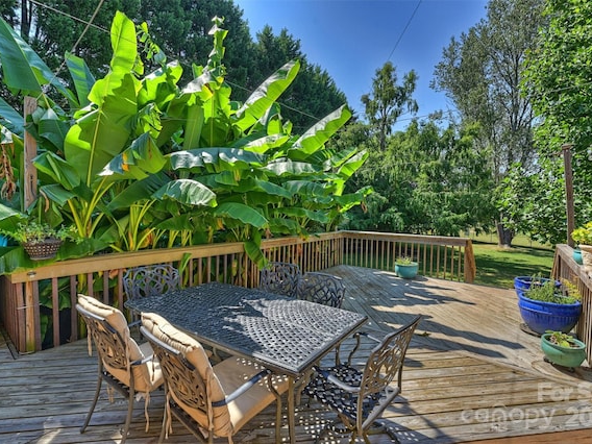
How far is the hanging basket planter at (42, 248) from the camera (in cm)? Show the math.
Edges: (23, 247), (62, 241)
True size ≈ 35.6 cm
Size in pixels = √((62 − 23)² + (247 − 241)²) = 39 px
Focal length ≈ 310 px
Depth = focal length × true size / size in pixels = 310 × 35.6 / 39 = 283.0 cm
